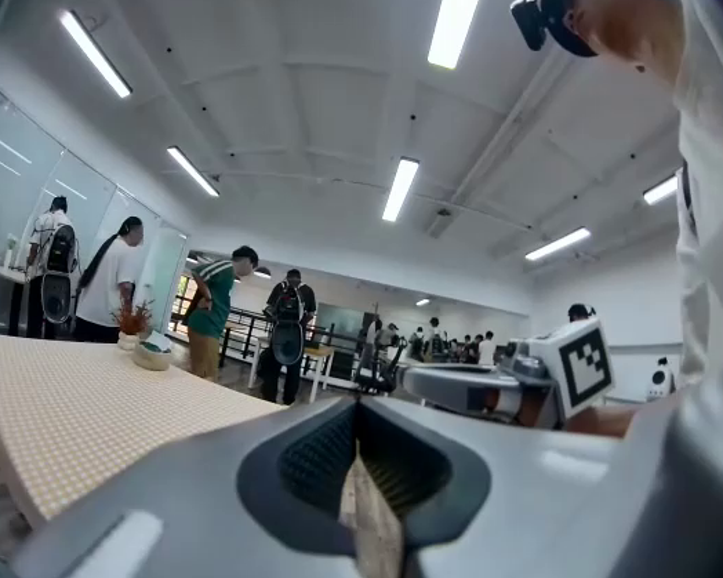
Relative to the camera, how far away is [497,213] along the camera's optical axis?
10.683 feet

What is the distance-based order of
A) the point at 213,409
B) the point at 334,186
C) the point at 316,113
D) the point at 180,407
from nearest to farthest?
1. the point at 180,407
2. the point at 213,409
3. the point at 316,113
4. the point at 334,186

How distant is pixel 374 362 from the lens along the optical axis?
314.9 centimetres

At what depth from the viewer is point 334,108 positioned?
223.8 cm

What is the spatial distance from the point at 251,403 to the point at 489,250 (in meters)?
5.229

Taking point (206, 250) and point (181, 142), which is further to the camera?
point (206, 250)

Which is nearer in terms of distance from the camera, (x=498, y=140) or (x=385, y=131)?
(x=498, y=140)

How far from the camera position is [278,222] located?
418.1 centimetres

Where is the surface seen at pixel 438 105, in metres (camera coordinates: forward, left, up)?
(1.913, -0.922, 2.151)

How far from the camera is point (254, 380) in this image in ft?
8.949

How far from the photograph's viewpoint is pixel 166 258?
332.2 centimetres

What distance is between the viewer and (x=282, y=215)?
4213 mm

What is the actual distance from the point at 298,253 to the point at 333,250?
0.713 metres

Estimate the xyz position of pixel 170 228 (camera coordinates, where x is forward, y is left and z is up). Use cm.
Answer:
(324.0, 391.5, 127.8)

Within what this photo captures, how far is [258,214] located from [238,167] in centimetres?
109.9

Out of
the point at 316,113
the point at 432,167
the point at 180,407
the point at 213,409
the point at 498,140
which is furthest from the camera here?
the point at 432,167

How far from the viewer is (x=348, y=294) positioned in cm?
522.3

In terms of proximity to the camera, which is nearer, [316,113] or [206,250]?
[316,113]

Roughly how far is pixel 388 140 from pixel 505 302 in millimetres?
4102

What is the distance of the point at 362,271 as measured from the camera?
13.609ft

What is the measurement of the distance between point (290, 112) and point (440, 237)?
3685mm

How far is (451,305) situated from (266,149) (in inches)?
207.57

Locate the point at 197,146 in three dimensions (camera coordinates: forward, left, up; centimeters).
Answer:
(265.9, 287.0, 256.4)
